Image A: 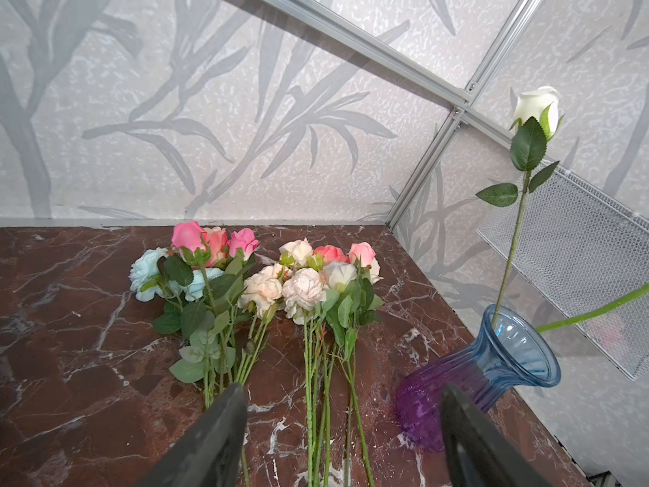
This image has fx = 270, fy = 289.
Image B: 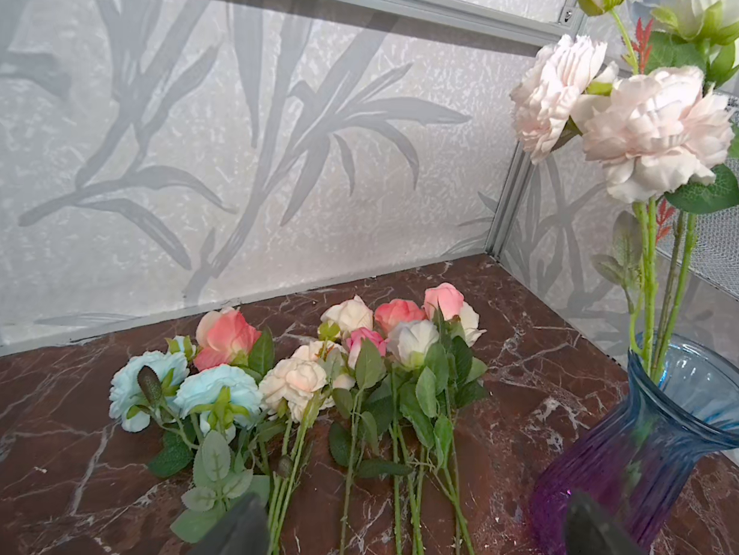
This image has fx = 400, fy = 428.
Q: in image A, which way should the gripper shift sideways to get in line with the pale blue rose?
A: left
